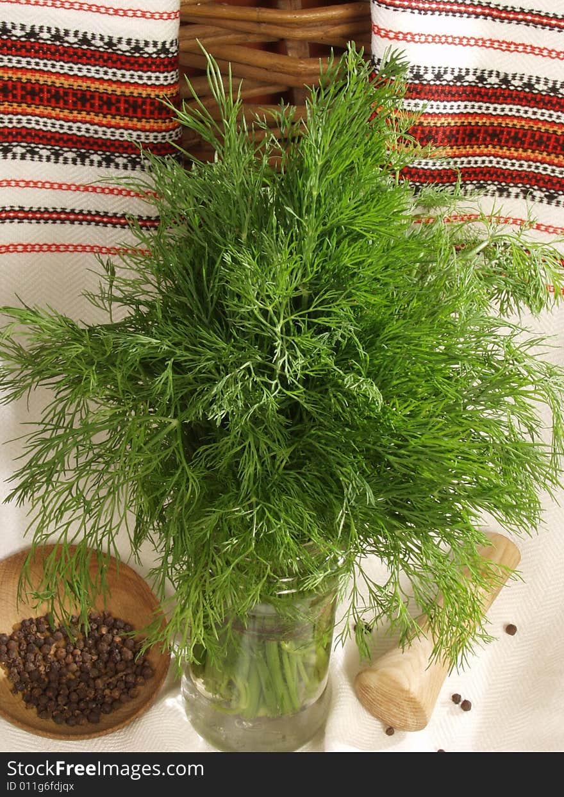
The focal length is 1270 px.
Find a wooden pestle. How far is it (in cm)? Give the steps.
Pixel: (412, 668)
Edges: (377, 717), (512, 544)
Size in the image = √((512 − 377)² + (717 − 544)²) = 219 px
Real size ≈ 11.3 cm
Depth = focal length × real size ÷ size in the image = 1270 × 11.3 ÷ 219 = 65.5 cm
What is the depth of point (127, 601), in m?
0.695
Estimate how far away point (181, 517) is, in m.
0.553
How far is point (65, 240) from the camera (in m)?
0.653
